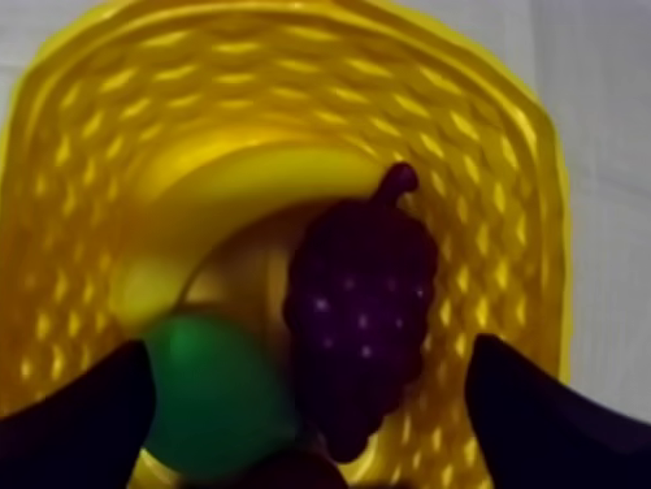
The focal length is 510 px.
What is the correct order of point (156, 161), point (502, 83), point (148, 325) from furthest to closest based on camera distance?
point (156, 161), point (148, 325), point (502, 83)

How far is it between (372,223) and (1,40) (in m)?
0.225

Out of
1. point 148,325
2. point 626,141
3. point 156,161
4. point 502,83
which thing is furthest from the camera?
point 626,141

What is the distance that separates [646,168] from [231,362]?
0.978 feet

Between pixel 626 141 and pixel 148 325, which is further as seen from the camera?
pixel 626 141

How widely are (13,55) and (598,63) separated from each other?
0.369 metres

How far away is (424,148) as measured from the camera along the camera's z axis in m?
0.215

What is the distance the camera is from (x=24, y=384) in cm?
12.7

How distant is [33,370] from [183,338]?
0.055m

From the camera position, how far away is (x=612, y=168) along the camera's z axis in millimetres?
289

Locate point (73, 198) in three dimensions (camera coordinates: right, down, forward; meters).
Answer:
(-0.088, -0.016, 0.160)

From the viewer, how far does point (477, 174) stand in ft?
0.661

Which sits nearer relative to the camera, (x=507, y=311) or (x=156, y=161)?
(x=507, y=311)

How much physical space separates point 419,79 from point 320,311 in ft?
0.317

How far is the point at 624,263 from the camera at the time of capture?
11.05 inches

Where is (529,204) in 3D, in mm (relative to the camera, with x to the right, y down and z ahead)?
(76, -15, 177)

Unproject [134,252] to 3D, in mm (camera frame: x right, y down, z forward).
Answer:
(-77, 3, 195)

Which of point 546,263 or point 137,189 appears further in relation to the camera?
point 137,189

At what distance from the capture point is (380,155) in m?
0.228

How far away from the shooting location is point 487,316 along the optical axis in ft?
0.633

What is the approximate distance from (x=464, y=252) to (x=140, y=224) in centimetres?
13.7

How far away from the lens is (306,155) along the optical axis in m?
0.211

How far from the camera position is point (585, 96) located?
0.292m
